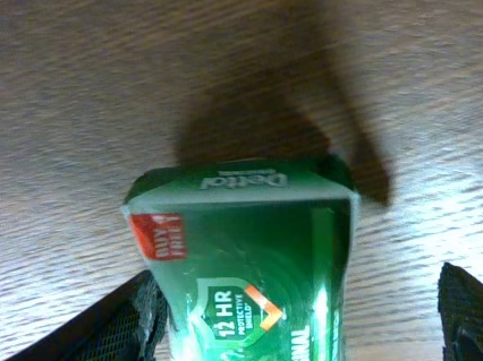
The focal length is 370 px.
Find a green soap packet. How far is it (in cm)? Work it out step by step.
Position in the image: (242, 224)
Edges: (144, 258), (347, 258)
Size in pixels = 347 - 144 = 203 px
Physical size ≈ 4.7 cm
Distance = focal length × physical size / size in pixels = 370 × 4.7 / 203 = 8.6 cm
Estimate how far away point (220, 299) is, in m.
0.087
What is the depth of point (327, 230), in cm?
8.2
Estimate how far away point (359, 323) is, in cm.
13.3
